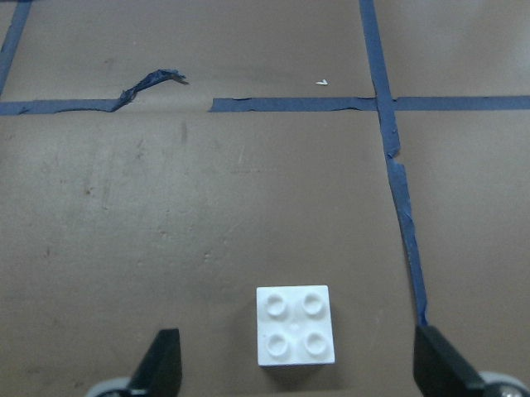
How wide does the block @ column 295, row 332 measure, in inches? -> approximately 1.2 in
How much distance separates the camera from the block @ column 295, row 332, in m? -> approximately 0.160 m
